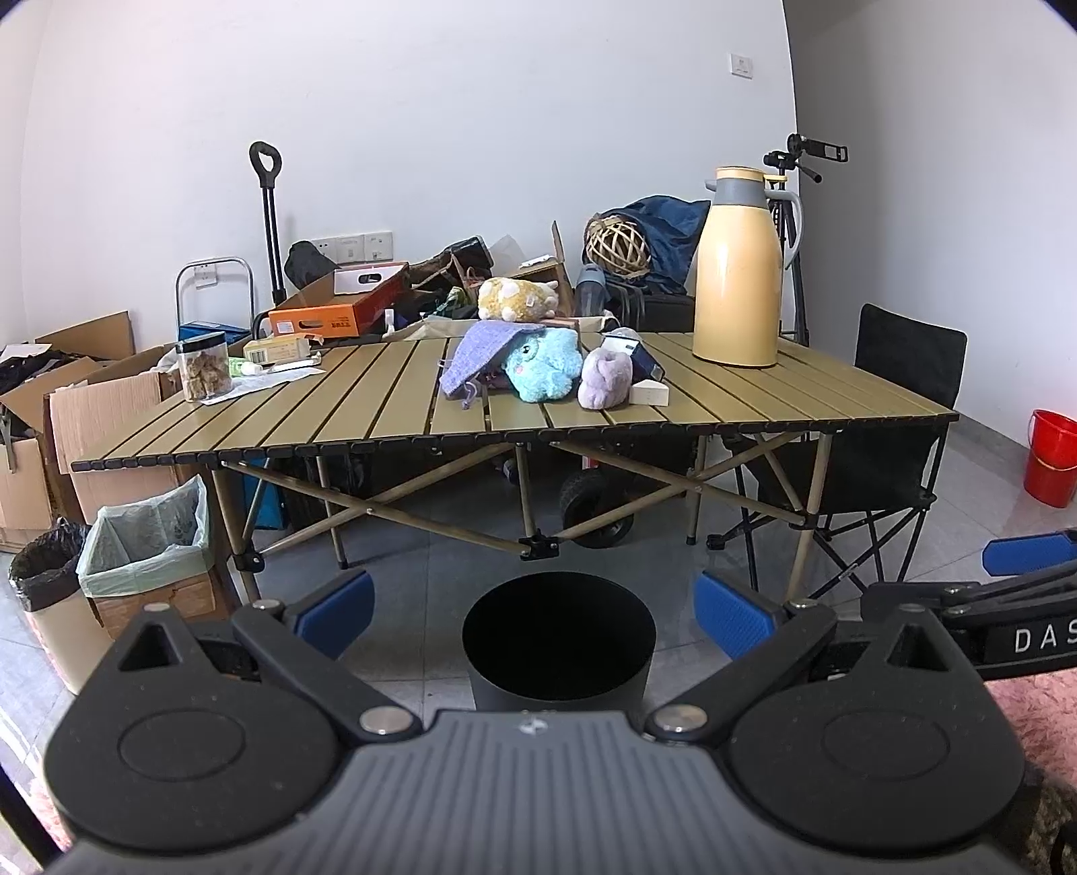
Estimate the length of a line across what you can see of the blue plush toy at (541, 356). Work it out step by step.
Physical size ≈ 8.1 cm
Endpoints: (536, 331), (551, 400)
Size in the image = √((551 - 536)² + (400 - 331)²) = 71 px
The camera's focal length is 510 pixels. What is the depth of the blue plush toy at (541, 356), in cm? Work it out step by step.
Depth = focal length × physical size / size in the image = 510 × 8.1 / 71 = 58.2 cm
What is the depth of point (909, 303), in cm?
201.5
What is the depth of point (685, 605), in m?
0.951
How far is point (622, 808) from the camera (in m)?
0.044
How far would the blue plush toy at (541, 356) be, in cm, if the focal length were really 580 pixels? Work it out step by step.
Depth = focal length × physical size / size in the image = 580 × 8.1 / 71 = 66.2 cm
